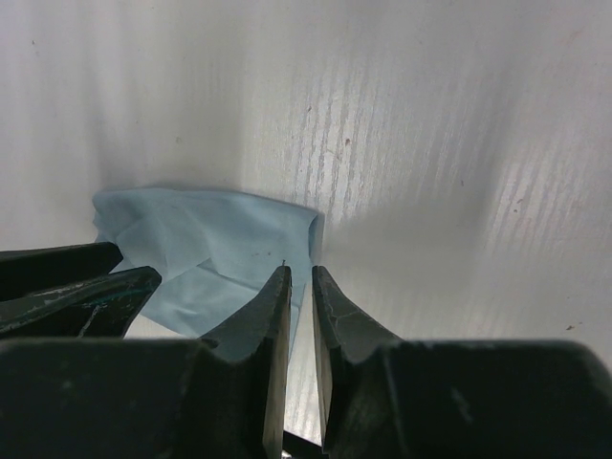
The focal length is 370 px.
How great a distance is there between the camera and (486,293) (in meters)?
0.14

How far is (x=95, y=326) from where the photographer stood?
17.1 cm

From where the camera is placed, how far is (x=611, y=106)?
0.11 metres

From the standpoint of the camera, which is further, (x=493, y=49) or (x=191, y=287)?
(x=191, y=287)

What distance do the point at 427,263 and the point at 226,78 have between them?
115 mm

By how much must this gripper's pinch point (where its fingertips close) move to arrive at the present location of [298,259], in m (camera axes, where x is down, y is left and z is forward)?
(-0.004, 0.001, 0.021)

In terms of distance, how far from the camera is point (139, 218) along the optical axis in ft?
0.66

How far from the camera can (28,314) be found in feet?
0.46

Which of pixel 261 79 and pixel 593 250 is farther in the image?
pixel 261 79

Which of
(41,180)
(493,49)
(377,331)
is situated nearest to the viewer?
(377,331)

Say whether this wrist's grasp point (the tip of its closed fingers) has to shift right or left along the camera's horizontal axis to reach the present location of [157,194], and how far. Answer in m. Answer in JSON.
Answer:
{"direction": "left", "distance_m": 0.075}

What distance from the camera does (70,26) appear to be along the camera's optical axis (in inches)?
7.36

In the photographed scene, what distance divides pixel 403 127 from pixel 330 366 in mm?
99

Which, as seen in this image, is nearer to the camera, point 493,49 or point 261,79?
point 493,49

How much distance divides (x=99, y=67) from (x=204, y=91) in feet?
0.21

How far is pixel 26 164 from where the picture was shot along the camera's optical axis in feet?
0.76

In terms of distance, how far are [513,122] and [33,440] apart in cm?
14.2

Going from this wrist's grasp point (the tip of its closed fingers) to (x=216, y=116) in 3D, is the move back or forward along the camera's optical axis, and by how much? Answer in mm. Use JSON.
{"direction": "forward", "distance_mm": 19}

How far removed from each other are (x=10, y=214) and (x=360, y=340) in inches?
10.95

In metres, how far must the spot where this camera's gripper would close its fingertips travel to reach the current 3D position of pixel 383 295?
0.04

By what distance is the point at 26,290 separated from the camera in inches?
7.00

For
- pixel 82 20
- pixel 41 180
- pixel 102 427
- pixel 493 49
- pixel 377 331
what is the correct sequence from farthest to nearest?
1. pixel 41 180
2. pixel 82 20
3. pixel 493 49
4. pixel 377 331
5. pixel 102 427

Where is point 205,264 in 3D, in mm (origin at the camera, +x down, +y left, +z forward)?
(17, 52, 193)

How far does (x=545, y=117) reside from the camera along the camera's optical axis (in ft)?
0.39

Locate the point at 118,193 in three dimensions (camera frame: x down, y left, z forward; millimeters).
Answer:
(-20, 104, 205)

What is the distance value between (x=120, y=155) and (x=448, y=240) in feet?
0.55

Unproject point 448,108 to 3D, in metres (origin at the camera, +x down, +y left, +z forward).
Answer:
(-0.043, -0.050, 0.130)
